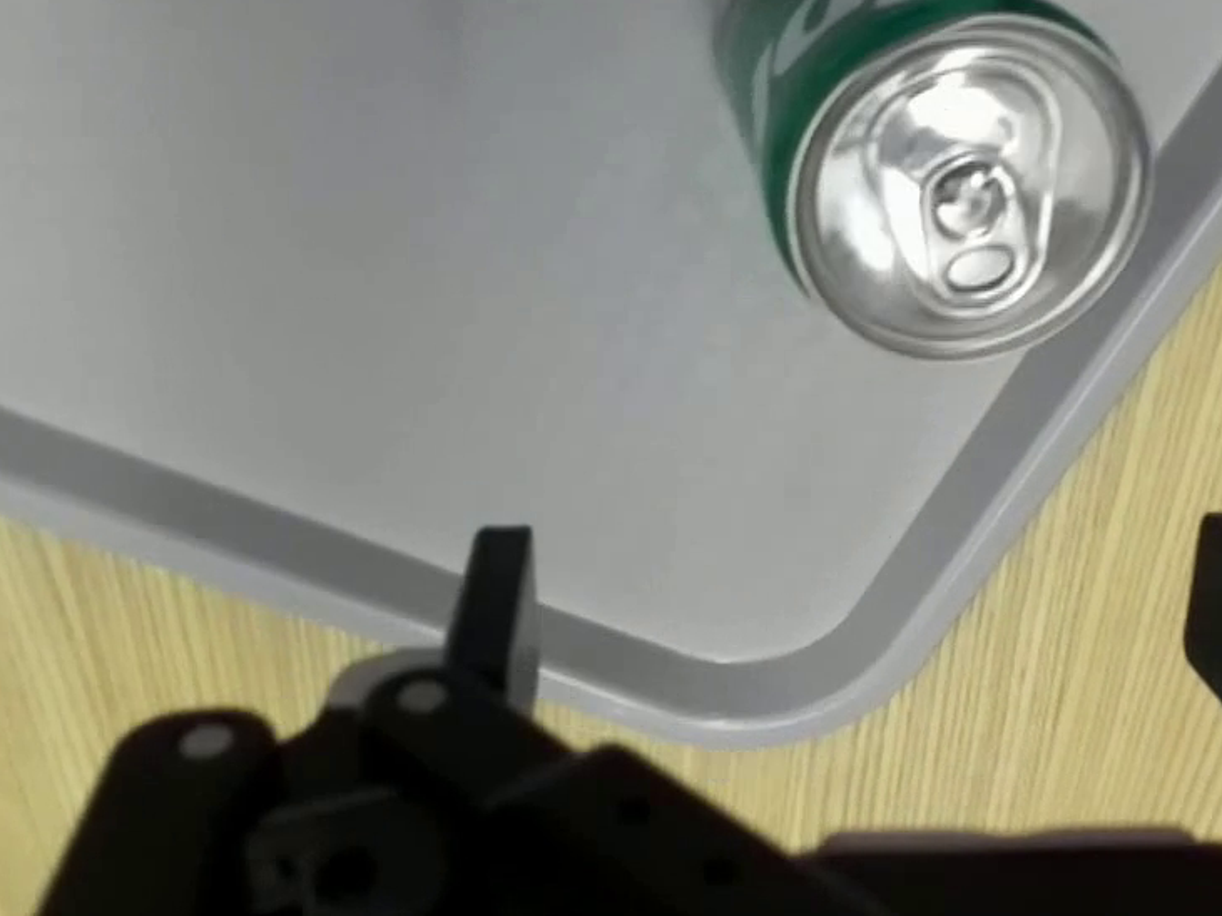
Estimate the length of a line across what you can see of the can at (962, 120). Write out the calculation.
Real span ~ 5.3 cm
Edges: (761, 189), (1119, 68)
Apparent span = sqrt((1119 - 761)**2 + (189 - 68)**2) = 378 px
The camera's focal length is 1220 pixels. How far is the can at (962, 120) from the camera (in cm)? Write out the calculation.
Depth = focal length * real span / apparent span = 1220 * 5.3 / 378 = 17.1 cm
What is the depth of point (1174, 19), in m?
0.268
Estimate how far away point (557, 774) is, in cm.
9.5
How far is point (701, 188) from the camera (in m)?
0.286
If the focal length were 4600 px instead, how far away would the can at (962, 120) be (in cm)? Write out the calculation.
Depth = focal length * real span / apparent span = 4600 * 5.3 / 378 = 64.5 cm
